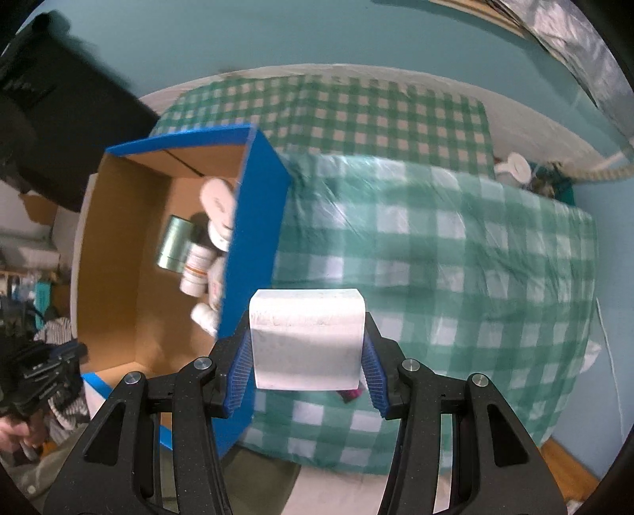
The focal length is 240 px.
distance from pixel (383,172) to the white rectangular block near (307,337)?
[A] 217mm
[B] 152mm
A

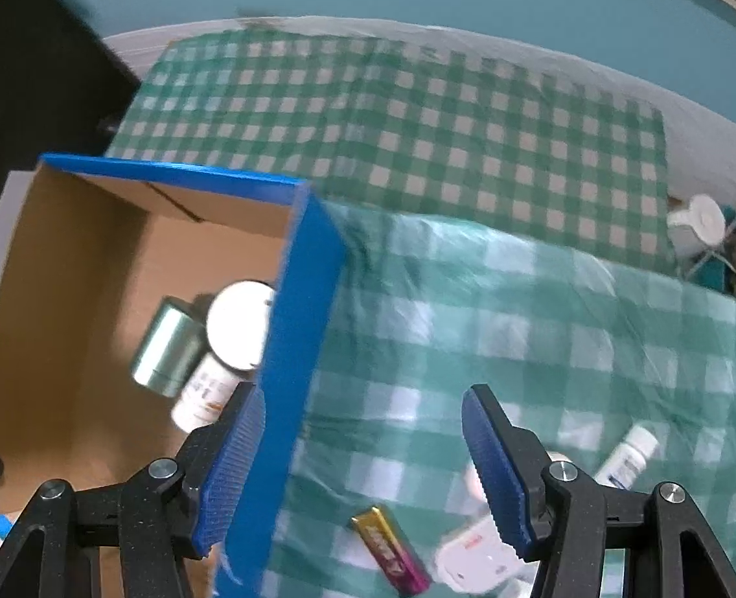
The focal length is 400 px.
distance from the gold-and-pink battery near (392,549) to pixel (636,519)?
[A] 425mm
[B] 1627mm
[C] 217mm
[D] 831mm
C

